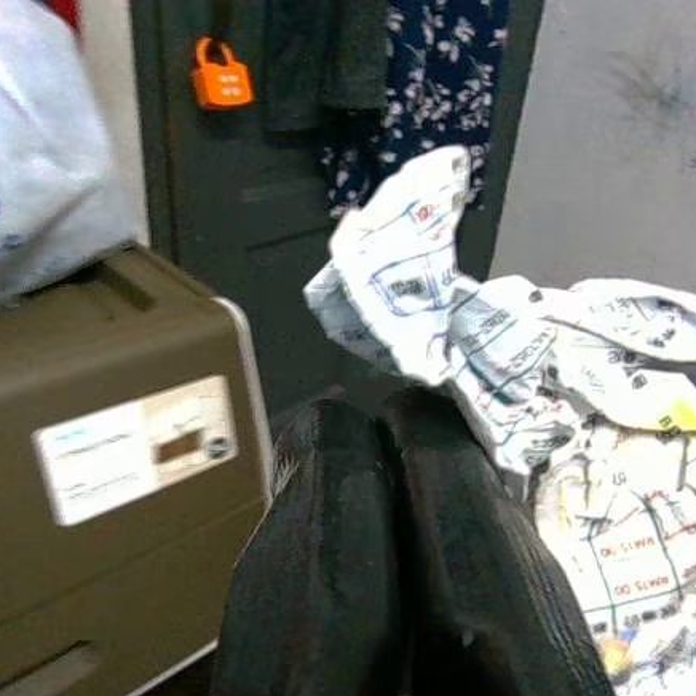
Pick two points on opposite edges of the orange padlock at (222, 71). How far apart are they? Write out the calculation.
Real size ~ 6.8 cm
Endpoints: (192, 78), (247, 67)
Size in the image = sqrt((247 - 192)**2 + (78 - 67)**2) = 56 px
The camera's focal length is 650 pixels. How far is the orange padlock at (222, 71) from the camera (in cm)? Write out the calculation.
Depth = focal length * real size / size in the image = 650 * 6.8 / 56 = 78.9 cm
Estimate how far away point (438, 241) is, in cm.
9.0
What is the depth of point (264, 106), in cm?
86.4
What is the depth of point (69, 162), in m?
0.384
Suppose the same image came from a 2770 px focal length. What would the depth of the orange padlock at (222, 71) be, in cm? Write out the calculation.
Depth = focal length * real size / size in the image = 2770 * 6.8 / 56 = 336.4 cm
